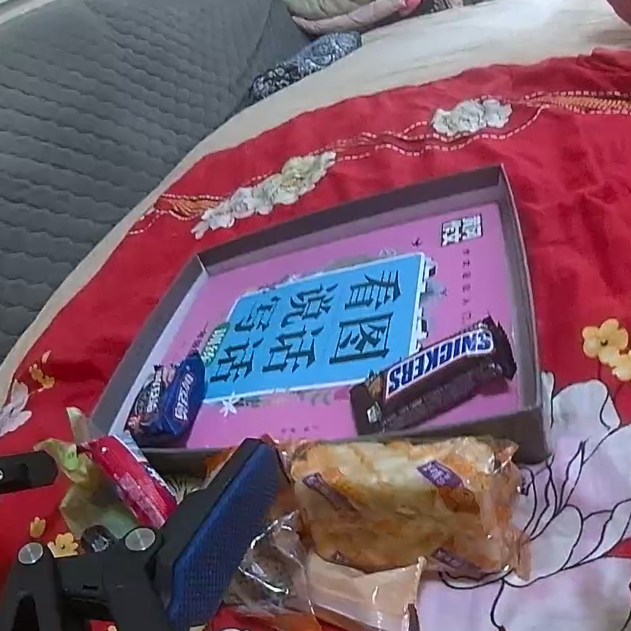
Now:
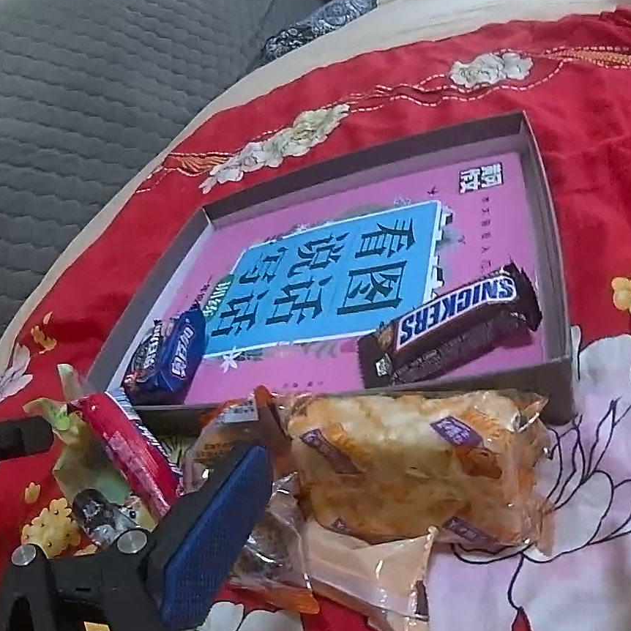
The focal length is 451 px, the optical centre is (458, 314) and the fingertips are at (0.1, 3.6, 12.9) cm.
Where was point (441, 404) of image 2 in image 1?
[426, 450]
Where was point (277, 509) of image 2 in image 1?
[281, 543]
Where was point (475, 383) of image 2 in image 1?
[456, 430]
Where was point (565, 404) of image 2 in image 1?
[538, 446]
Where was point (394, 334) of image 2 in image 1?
[383, 384]
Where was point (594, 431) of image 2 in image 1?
[564, 470]
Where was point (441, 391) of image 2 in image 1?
[426, 438]
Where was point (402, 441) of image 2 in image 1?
[393, 484]
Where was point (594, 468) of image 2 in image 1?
[565, 502]
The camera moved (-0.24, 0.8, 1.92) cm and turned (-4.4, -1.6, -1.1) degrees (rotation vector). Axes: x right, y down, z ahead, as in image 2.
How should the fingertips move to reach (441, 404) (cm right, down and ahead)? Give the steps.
Match in image 1: (426, 450)
Lens distortion: small
Without the rotation = (426, 450) rotated by (4.4, 1.6, 1.1) degrees = (437, 412)
Shift in y = 412 − 404 = 8 px, too small to triangulate
Depth ≈ 14.0 cm
Right of the camera = (x − centre x) × depth / focal length = (441 − 458) × 14.0 / 451 = -0.5 cm
Down from the camera = (y − centre y) × depth / focal length = (404 − 314) × 14.0 / 451 = 2.8 cm
Offset = (right, down, depth) − fingertips = (-0.5, 2.8, 14.0) − (0.1, 3.6, 12.9) = (-0.6, -0.8, 1.1) cm
Between the fingers? maybe
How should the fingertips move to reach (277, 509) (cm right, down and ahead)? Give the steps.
Match in image 1: (281, 543)
Lens distortion: too large to triangulate
Depth ≈ 13.8 cm
Right of the camera ≈ -6.3 cm
Down from the camera ≈ 6.8 cm
Offset = (right, down, depth) − fingertips = (-6.3, 6.8, 13.8) − (0.1, 3.6, 12.9) = (-6.4, 3.2, 0.9) cm
Between the fingers? no
